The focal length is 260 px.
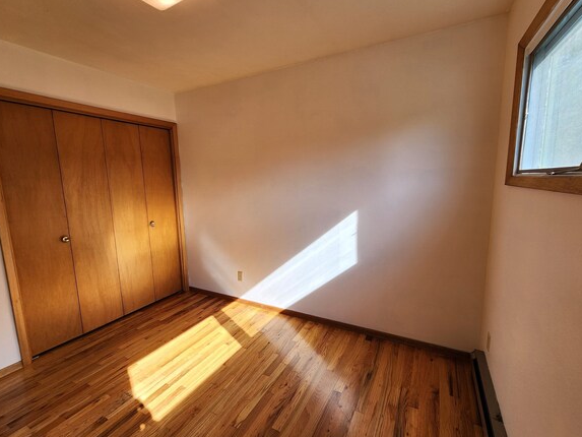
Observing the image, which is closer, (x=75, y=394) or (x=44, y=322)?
(x=75, y=394)

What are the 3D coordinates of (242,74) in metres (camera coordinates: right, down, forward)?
(-0.47, -1.39, 2.48)

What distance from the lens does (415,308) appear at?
2044mm

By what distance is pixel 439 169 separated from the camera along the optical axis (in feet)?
5.99

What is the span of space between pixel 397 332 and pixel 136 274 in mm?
2645

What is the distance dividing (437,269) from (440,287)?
0.45 feet

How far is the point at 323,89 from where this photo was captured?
2.17 meters

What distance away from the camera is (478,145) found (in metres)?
1.71

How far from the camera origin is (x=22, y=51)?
1877 mm

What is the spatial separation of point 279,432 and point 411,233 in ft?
5.15

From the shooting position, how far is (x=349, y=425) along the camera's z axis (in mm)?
1463

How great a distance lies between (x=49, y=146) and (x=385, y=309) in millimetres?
3056

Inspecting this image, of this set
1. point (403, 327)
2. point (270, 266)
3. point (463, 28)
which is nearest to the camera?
point (463, 28)

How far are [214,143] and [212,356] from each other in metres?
2.06

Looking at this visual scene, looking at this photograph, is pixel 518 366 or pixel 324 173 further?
pixel 324 173

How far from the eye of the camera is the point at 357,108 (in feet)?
6.72

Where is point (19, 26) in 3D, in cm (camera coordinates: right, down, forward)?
(-172, -121, 165)

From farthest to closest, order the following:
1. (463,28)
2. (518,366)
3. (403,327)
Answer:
(403,327)
(463,28)
(518,366)

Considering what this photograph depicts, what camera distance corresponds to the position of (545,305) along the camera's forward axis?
925mm

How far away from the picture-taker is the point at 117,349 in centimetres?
219

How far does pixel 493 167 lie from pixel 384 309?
1.34 meters

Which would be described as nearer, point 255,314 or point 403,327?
point 403,327

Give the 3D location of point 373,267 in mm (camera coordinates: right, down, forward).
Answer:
(699, 417, 2151)
